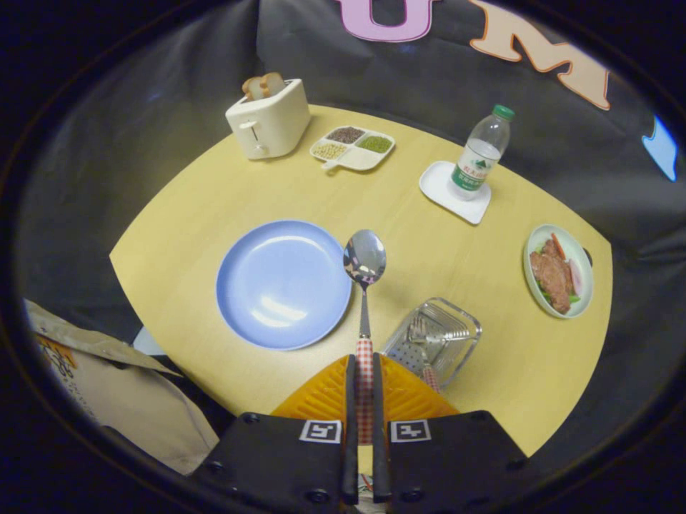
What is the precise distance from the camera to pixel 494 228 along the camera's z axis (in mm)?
362

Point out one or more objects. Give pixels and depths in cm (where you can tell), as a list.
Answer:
- cream toaster (269, 120): 36.9 cm
- round yellow table (206, 207): 44.3 cm
- wire cutlery holder (432, 340)
- divided snack dish (353, 148): 46.1 cm
- metal spoon (364, 258): 20.0 cm
- water bottle (481, 153)

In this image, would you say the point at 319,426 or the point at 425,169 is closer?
the point at 319,426

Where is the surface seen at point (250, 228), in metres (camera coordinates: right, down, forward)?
(-0.169, -0.060, 0.402)

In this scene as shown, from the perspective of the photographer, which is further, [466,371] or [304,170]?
[304,170]

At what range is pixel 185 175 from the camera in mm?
514

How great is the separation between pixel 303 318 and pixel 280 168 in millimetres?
365

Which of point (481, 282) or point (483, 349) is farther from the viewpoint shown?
point (481, 282)

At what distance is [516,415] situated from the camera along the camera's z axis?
0.663 ft

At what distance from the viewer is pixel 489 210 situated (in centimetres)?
38.2

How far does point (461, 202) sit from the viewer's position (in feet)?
1.291

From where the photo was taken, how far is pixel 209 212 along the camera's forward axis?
0.434 m

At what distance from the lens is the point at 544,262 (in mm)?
288

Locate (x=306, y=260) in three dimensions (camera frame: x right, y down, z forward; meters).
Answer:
(-0.056, 0.007, 0.353)

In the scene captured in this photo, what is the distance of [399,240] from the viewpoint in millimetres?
366

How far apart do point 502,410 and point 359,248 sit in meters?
0.354

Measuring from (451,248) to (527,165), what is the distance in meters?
0.419

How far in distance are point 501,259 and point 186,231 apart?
2.029 ft
